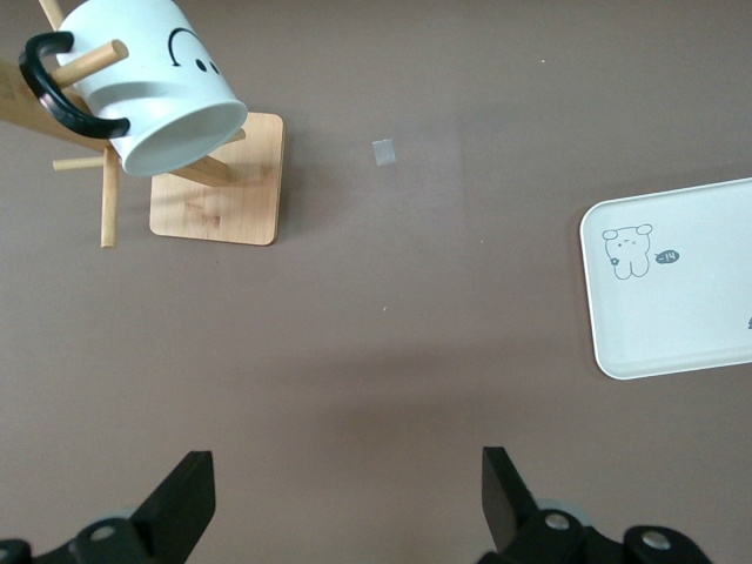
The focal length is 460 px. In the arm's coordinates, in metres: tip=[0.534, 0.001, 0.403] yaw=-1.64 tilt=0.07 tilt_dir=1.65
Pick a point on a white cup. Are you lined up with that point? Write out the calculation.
White cup: pixel (173, 96)
Going straight down, the gripper lands at: (393, 304)
Error right in the image ≈ -0.123 m
Error up in the image ≈ 0.170 m
Image right, in the arm's axes = (cos(yaw), sin(yaw)) = (cos(-1.64), sin(-1.64)) = (-0.069, -0.998)
Image up, in the arm's axes = (-sin(yaw), cos(yaw)) = (0.998, -0.069)
Move = error right × image right + error up × image up = -0.123 × (-0.069, -0.998) + 0.170 × (0.998, -0.069) = (0.178, 0.111) m
Goal = tip + move = (0.534, 0.001) + (0.178, 0.111) = (0.712, 0.112) m
Length of the move = √(0.178² + 0.111²) = 0.210 m
Lined up (within 0.02 m)? 0.210 ≥ 0.02, so no
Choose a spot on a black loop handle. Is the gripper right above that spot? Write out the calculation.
Black loop handle: pixel (59, 41)
Going straight down, the gripper lands at: (393, 304)
Error right in the image ≈ -0.177 m
Error up in the image ≈ 0.196 m
Image right, in the arm's axes = (cos(yaw), sin(yaw)) = (cos(-1.64), sin(-1.64)) = (-0.069, -0.998)
Image up, in the arm's axes = (-sin(yaw), cos(yaw)) = (0.998, -0.069)
Move = error right × image right + error up × image up = -0.177 × (-0.069, -0.998) + 0.196 × (0.998, -0.069) = (0.208, 0.163) m
Goal = tip + move = (0.534, 0.001) + (0.208, 0.163) = (0.742, 0.164) m
Length of the move = √(0.208² + 0.163²) = 0.264 m
Lined up (within 0.02 m)? 0.264 ≥ 0.02, so no
